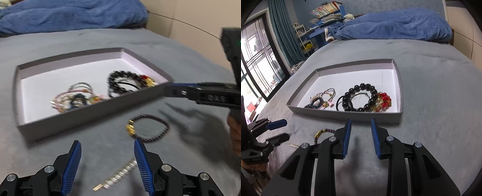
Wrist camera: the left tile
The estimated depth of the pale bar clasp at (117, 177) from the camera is 13 cm.
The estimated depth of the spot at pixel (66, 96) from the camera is 22 cm.
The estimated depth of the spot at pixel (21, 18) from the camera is 63 cm.
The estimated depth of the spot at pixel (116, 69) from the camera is 33 cm.
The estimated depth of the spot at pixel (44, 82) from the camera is 24 cm.
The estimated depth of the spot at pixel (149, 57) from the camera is 47 cm.
